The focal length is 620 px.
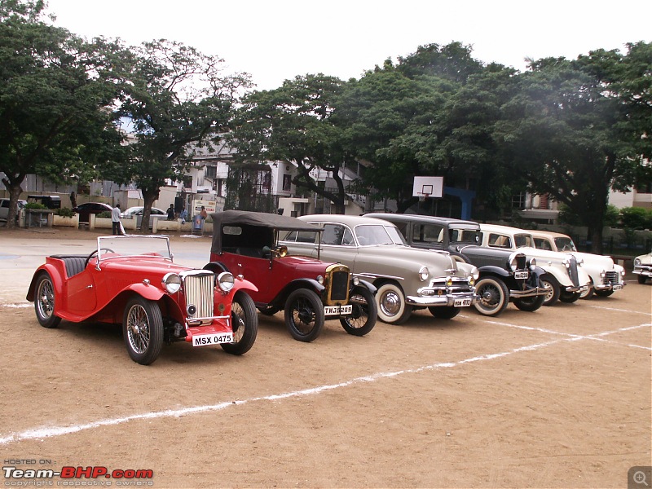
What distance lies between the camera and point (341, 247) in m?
11.4

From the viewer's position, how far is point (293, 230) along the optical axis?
32.0ft

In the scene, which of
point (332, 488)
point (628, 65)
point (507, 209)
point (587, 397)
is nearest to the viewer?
point (332, 488)

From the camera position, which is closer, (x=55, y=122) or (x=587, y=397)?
(x=587, y=397)

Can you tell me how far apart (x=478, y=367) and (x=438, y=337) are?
1988 mm

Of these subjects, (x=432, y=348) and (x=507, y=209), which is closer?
(x=432, y=348)

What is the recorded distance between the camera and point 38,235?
26.3 m

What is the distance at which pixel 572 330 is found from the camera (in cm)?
1134

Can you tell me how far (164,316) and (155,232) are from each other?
92.4 ft

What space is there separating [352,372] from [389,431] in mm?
1996

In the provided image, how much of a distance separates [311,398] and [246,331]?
1.62m

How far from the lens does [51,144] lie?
95.3 ft

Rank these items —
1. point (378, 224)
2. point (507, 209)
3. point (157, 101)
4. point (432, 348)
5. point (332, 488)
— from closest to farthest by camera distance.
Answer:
point (332, 488) < point (432, 348) < point (378, 224) < point (157, 101) < point (507, 209)

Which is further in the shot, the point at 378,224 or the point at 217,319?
the point at 378,224

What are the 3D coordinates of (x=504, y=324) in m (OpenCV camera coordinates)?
(3.32, 1.49, 11.56)

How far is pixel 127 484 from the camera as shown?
3.91 meters

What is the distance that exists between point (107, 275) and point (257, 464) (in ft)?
13.2

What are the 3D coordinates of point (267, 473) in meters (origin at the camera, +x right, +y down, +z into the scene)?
(-0.39, 1.54, 4.20)

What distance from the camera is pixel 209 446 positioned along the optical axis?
4.61 meters

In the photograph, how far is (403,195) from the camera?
35469mm

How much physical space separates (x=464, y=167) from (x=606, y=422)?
2422 centimetres

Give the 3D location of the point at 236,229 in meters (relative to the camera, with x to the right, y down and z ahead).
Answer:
(-1.43, -0.24, 9.98)

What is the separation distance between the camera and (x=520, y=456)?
4797 millimetres
